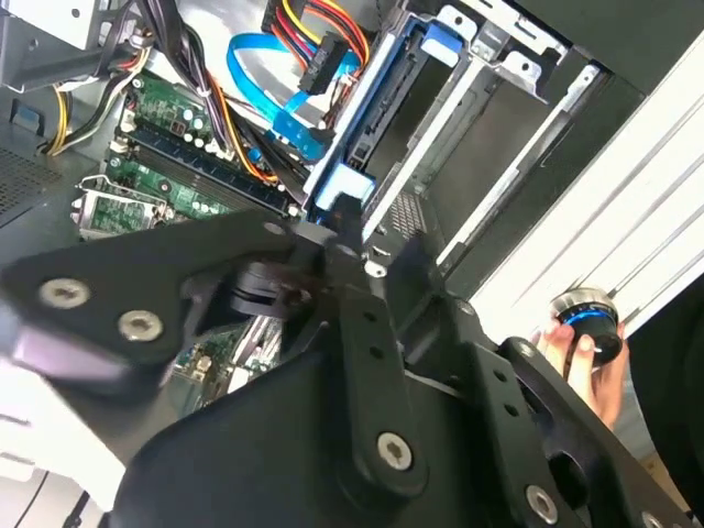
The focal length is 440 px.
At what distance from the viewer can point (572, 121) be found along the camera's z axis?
18.8 cm

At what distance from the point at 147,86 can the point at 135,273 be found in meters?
0.317

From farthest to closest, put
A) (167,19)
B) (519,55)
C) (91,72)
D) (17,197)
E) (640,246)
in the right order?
1. (640,246)
2. (17,197)
3. (91,72)
4. (167,19)
5. (519,55)

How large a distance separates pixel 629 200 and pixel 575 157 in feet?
0.828

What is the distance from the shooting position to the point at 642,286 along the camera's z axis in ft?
1.440

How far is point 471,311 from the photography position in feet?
0.400

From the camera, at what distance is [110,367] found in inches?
2.41

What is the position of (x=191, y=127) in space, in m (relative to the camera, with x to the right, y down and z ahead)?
(-0.126, -0.108, 0.347)

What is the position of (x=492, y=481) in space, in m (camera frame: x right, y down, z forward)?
(0.023, 0.035, 0.068)

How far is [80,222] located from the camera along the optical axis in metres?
0.369

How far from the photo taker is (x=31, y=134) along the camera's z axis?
0.362 metres

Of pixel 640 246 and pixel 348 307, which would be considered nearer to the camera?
pixel 348 307

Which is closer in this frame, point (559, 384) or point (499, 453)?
point (499, 453)

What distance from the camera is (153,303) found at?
7.1cm

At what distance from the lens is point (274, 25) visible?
0.633ft

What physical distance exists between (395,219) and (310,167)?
2.77 inches

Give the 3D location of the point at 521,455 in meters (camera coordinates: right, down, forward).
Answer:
(0.029, 0.032, 0.072)

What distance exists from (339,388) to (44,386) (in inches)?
1.71

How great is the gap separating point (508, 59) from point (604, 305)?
32.8cm

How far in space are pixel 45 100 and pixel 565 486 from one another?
0.430 m

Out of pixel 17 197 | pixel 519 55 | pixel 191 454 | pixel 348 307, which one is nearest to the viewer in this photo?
pixel 191 454

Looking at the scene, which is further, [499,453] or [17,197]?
[17,197]

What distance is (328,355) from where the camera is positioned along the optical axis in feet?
0.270
